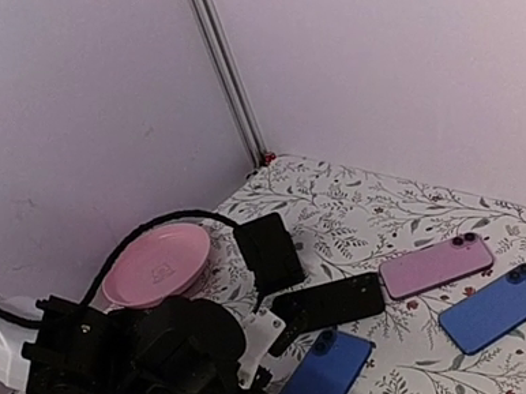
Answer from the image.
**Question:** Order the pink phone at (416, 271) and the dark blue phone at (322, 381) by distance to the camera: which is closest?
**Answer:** dark blue phone

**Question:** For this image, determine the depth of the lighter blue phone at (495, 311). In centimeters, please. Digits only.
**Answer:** 51.7

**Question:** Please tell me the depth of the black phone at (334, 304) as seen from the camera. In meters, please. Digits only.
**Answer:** 0.595

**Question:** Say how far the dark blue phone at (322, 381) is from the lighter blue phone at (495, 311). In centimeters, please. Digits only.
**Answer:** 21.9

